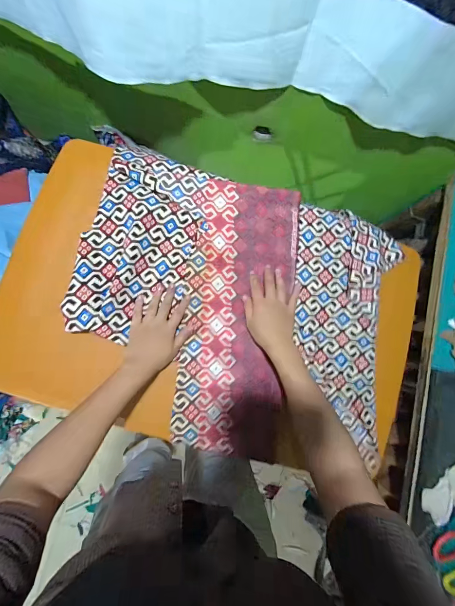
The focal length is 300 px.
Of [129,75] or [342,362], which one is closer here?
[342,362]

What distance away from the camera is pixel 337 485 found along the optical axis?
359 mm

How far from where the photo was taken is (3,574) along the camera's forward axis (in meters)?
0.23

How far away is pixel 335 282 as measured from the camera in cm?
57.7

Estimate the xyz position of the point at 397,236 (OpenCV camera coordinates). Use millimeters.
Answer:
(584, -228, 1006)

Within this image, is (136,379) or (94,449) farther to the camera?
(136,379)

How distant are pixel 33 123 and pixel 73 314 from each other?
959 millimetres

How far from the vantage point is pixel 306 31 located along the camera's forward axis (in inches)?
22.61

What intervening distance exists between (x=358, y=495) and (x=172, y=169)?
58.5 centimetres

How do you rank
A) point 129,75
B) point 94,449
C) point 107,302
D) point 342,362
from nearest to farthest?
point 94,449 → point 107,302 → point 342,362 → point 129,75

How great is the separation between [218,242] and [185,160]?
1.673 feet

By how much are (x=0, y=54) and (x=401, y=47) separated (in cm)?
105.8

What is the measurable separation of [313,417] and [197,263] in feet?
1.06

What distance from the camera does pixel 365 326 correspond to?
0.55 meters

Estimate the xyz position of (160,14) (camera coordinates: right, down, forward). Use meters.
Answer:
(-0.121, -0.525, 0.537)

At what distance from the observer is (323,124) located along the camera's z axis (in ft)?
2.73

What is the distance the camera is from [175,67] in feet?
2.03

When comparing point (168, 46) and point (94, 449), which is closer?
point (94, 449)

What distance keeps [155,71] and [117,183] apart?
289 millimetres

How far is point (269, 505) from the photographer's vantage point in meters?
1.18

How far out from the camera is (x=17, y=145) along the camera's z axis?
2.445ft

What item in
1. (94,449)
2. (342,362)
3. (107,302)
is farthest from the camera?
(342,362)

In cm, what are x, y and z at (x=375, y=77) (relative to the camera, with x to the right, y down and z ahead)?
(31.2, -47.7, 61.8)
